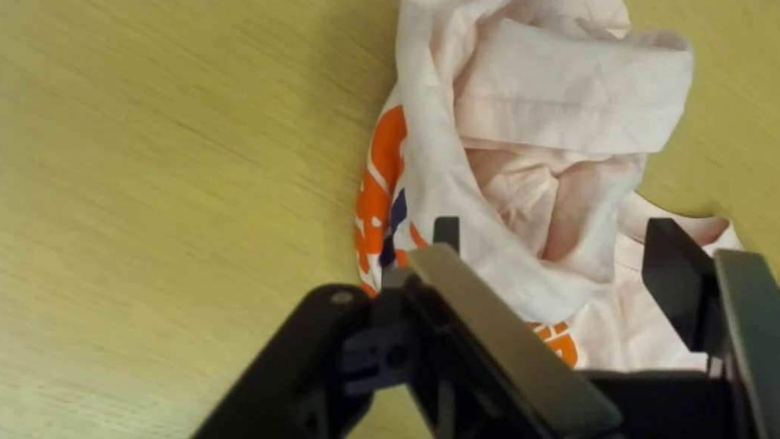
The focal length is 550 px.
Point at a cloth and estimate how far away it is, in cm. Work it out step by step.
Location: (534, 105)
Edges: (372, 141), (672, 129)
Apparent span = sqrt((672 - 372)^2 + (141 - 129)^2) = 300 px
Real span: about 14.8 cm
Depth = focal length * real span / apparent span = 550 * 14.8 / 300 = 27.1 cm
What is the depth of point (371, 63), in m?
0.28
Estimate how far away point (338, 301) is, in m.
0.11
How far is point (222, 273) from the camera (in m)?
0.28
